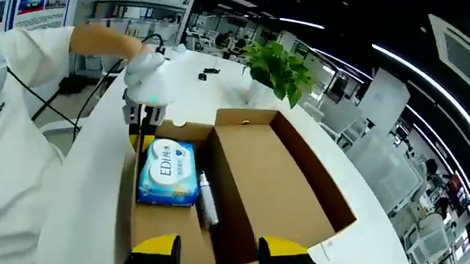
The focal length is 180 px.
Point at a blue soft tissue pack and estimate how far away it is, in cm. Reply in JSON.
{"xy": [168, 183], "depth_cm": 28.4}
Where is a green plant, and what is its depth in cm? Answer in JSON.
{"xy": [280, 70], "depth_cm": 66.3}
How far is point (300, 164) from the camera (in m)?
0.335
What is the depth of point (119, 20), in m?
1.658
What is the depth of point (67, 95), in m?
1.700
